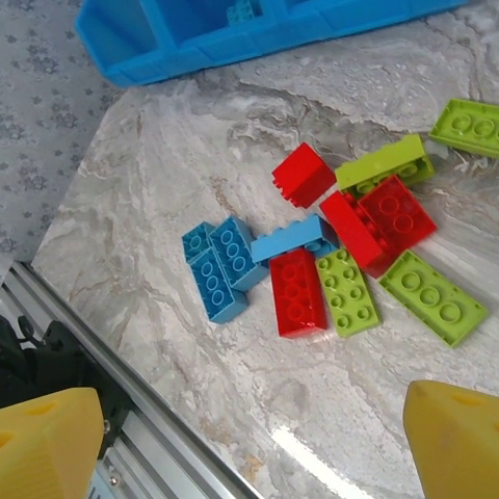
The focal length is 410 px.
Query: Quick check: fingertips to the long lime brick seen at (x=423, y=290), along the approach axis, how far in meters?
Result: 0.160 m
Query: What's the lateral misalignment of the light blue brick seen at (x=231, y=238) relative to the jaws in meters?
Result: 0.015 m to the left
Query: Along the line the hand is pointing, how far ahead of the fingertips does the light blue brick seen at (x=231, y=238) lie in meters?
Result: 0.267 m
Query: Compute the lateral displacement of the long lime brick seen at (x=423, y=290) from the center of the fingertips. (Unit: meters)
Result: 0.115 m to the right
